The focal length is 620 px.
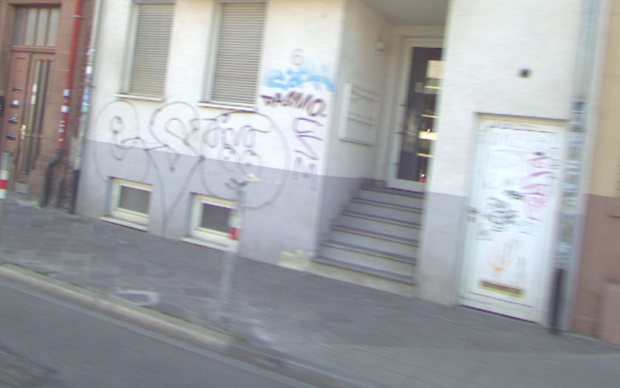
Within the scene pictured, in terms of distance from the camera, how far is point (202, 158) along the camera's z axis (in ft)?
28.5

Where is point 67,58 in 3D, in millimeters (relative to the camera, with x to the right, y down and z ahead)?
(-4043, -2165, 10012)

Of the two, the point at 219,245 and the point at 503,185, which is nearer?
the point at 503,185

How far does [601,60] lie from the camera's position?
644 cm

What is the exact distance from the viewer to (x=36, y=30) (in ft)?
35.3

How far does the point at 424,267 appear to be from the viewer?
7.25 m

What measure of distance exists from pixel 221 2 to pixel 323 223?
3.36m

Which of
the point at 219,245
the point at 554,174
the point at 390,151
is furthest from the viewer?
the point at 390,151

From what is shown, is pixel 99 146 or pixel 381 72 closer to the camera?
pixel 381 72

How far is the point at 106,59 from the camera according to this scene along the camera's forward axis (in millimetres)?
9550

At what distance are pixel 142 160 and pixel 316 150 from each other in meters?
2.90

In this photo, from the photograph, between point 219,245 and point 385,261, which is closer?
point 385,261

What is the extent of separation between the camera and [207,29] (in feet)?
28.3

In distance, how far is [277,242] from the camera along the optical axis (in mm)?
8099

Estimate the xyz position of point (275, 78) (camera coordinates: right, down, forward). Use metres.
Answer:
(-0.47, -1.46, 8.15)

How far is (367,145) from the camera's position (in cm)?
885

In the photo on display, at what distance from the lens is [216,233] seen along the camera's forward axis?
28.6 feet

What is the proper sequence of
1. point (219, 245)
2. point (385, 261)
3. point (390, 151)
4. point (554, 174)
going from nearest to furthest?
1. point (554, 174)
2. point (385, 261)
3. point (219, 245)
4. point (390, 151)

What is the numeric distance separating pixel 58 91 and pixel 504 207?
723 centimetres

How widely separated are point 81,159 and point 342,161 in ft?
14.1

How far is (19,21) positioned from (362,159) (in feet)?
23.3

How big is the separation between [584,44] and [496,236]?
2140 millimetres

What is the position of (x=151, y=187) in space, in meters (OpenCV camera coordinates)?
(-2.40, -0.09, 9.26)
